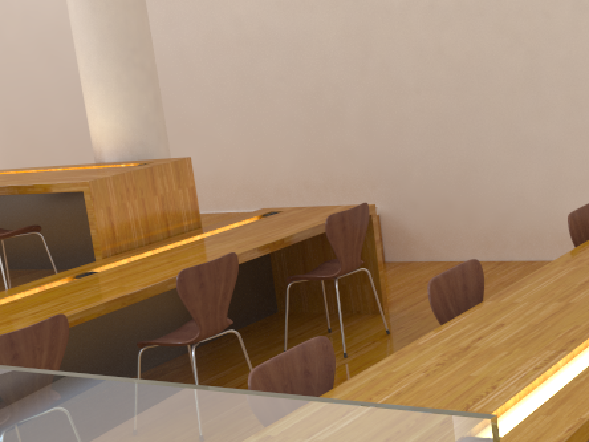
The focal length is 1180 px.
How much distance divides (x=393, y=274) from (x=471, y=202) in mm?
676

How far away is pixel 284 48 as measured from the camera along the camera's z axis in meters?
8.03

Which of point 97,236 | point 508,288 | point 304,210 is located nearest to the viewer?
point 508,288

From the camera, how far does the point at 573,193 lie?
277 inches

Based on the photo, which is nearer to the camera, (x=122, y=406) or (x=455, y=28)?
(x=122, y=406)

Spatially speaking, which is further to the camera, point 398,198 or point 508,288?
point 398,198

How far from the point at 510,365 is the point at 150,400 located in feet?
3.12

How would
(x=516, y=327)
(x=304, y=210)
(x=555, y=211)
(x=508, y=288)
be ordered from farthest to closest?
(x=555, y=211)
(x=304, y=210)
(x=508, y=288)
(x=516, y=327)

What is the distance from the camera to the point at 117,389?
2.87m

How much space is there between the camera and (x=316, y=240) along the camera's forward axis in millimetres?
6592

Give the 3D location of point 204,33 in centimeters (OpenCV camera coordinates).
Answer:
(-62, -130, 839)

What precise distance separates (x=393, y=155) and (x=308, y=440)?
209 inches

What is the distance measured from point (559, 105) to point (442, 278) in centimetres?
337

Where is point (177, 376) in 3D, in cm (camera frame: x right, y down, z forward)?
(-57, 76, 577)

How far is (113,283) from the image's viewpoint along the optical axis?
201 inches

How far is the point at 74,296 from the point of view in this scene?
4.92m

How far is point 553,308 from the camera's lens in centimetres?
361

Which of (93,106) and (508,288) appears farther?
(93,106)

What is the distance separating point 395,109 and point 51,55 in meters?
3.05

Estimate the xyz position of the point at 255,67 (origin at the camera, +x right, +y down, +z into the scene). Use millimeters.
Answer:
(-261, -1052, 8202)

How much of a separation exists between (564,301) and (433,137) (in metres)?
3.92

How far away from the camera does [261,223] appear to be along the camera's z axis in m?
6.23

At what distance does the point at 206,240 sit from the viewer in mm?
5909
